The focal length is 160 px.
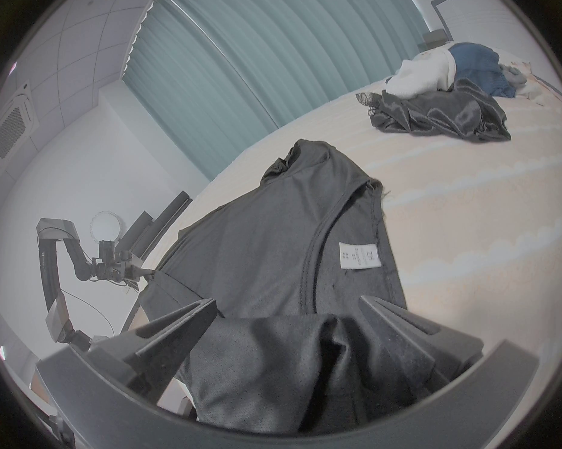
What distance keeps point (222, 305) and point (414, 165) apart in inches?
10.69

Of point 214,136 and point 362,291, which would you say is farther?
point 214,136

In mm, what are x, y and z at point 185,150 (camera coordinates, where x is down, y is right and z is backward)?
(-1137, -1483, -2065)

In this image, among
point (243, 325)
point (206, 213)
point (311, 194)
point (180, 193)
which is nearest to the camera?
point (243, 325)

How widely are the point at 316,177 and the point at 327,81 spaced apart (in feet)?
4.823

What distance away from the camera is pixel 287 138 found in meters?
0.644

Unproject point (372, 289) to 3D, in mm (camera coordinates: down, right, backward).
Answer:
(44, 61, -91)

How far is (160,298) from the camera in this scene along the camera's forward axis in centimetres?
25.7

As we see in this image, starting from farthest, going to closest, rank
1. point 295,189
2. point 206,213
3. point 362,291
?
point 206,213, point 295,189, point 362,291

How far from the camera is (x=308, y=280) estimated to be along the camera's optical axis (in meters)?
0.123

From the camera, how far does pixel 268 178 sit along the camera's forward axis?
340mm

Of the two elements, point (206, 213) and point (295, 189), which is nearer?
point (295, 189)

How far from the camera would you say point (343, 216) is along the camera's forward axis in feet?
0.492

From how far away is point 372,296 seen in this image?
8.4 centimetres

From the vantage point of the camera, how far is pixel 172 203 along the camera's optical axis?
6.515ft

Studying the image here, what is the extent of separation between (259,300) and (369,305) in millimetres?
99

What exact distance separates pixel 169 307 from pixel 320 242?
0.263 meters

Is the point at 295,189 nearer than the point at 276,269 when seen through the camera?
No

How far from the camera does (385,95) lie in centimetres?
18.8

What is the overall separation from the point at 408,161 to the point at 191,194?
2637mm

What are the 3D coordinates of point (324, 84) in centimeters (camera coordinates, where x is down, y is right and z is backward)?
(-123.7, 38.2, -106.2)

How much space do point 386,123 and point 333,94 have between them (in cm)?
137.1

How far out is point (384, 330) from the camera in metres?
0.057
